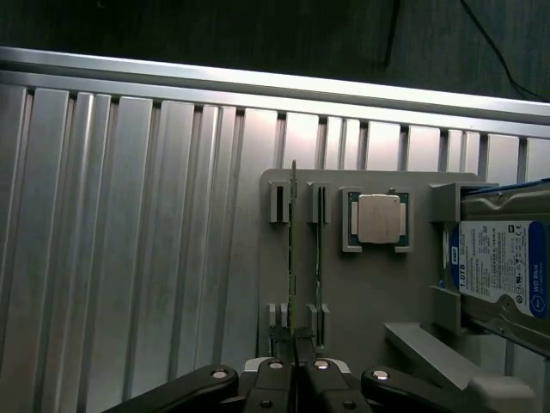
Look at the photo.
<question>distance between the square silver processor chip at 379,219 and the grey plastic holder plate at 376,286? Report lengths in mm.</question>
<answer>Looks like 63 mm.</answer>
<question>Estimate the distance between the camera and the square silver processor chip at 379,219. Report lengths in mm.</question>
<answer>Its depth is about 302 mm.</answer>
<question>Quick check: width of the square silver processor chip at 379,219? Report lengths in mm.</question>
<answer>About 38 mm, judging by the image.</answer>
